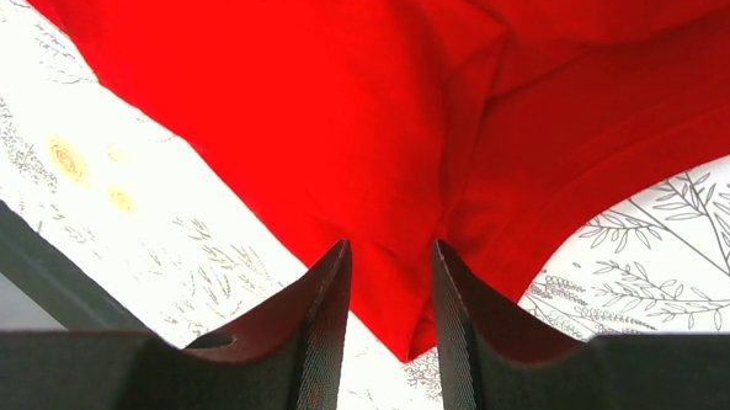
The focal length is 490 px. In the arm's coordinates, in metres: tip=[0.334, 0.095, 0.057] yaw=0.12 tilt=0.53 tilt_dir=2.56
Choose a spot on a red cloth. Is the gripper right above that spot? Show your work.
Red cloth: at (469, 65)
Spot straight below the gripper: (420, 209)
Gap right in the picture ≈ 0.011 m
Gap up in the picture ≈ 0.049 m
Picture right, in the arm's axes = (cos(yaw), sin(yaw)) = (cos(0.12), sin(0.12)) = (0.993, 0.120)
Picture up, in the arm's axes = (-sin(yaw), cos(yaw)) = (-0.120, 0.993)
Move = gap right × picture right + gap up × picture up = 0.011 × (0.993, 0.120) + 0.049 × (-0.120, 0.993) = (0.005, 0.050) m
New position = tip + move = (0.334, 0.095) + (0.005, 0.050) = (0.339, 0.145) m
Distance to move = √(0.005² + 0.050²) = 0.050 m
Lined up (within 0.02 m)? 0.050 ≥ 0.02, so no
